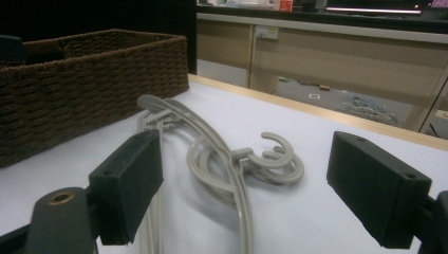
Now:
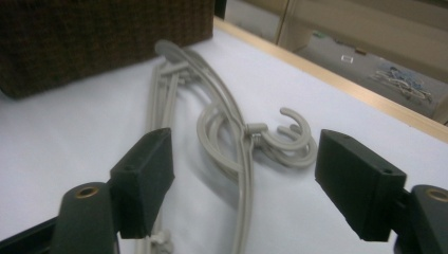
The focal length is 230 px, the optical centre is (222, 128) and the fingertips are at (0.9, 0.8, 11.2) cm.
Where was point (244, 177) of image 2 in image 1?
[240, 197]
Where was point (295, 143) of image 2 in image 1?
[281, 160]
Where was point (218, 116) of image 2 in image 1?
[205, 150]
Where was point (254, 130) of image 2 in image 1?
[241, 155]
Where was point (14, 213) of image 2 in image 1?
out of view
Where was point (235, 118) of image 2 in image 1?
[221, 147]
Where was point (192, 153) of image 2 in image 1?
[186, 189]
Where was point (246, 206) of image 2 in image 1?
[247, 226]
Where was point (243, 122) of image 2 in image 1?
[229, 150]
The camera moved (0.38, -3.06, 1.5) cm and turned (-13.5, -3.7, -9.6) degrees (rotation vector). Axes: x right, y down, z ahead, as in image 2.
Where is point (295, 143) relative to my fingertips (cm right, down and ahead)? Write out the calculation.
In image 1: (281, 160)
Lens distortion: small
Without the rotation = (281, 160) rotated by (13.5, 3.7, 9.6) degrees = (295, 117)
Parallax in y = 117 - 143 = -26 px
Pixels from centre = 117 - 128 = -11 px
Depth = (focal length * move down - pixels from centre * move ahead) / parallax = (230 * (-3.06) - (-11) * 1.5) / (-26) = (-703.8 - (-16.5)) / (-26) = -687.3 / (-26) = 26.4 cm
Right of the camera = (x - centre x) * depth / focal length = (295 - 222) * 26.4 / 230 = 8.4 cm
Down from the camera = (y - centre y) * depth / focal length = (143 - 128) * 26.4 / 230 = 1.7 cm
Offset = (right, down, depth) - fingertips = (8.4, 1.7, 26.4) - (0.9, 0.8, 11.2) = (7.5, 0.9, 15.2) cm
Would the fingertips close on that exact spot? no
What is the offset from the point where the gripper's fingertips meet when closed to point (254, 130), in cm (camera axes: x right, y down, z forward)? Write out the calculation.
In image 1: (241, 155)
Lens distortion: small
Without the rotation = (241, 155) rotated by (13.5, 3.7, 9.6) degrees = (256, 105)
Parallax in y = 105 - 130 = -25 px
Pixels from centre = 105 - 128 = -23 px
Depth = (focal length * move down - pixels from centre * move ahead) / parallax = (230 * (-3.06) - (-23) * 1.5) / (-25) = (-703.8 - (-34.5)) / (-25) = -669.3 / (-25) = 26.8 cm
Right of the camera = (x - centre x) * depth / focal length = (254 - 222) * 26.8 / 230 = 3.7 cm
Down from the camera = (y - centre y) * depth / focal length = (130 - 128) * 26.8 / 230 = 0.2 cm
Offset = (right, down, depth) - fingertips = (3.7, 0.2, 26.8) - (0.9, 0.8, 11.2) = (2.8, -0.6, 15.6) cm
Would the fingertips close on that exact spot? no
